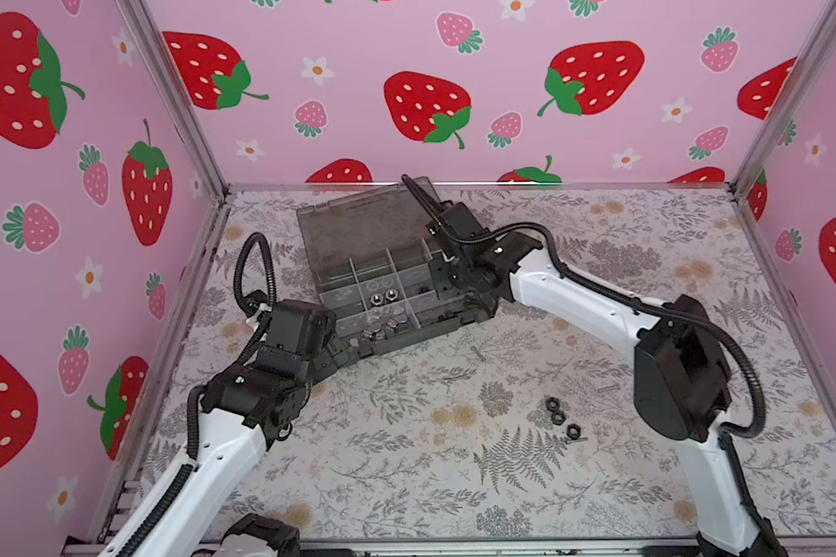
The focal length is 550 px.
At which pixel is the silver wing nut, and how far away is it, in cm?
(375, 335), 98.2 cm
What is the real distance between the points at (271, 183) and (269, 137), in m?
0.141
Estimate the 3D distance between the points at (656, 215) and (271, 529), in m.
0.935
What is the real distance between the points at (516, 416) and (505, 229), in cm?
35.4
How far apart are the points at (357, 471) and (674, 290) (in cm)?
67.1
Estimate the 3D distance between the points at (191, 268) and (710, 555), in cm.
103.8
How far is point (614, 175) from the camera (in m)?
1.251
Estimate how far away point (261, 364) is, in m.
0.609
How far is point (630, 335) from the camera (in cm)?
55.5
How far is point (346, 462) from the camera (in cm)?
85.9
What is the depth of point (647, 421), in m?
0.583
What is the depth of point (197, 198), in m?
1.200
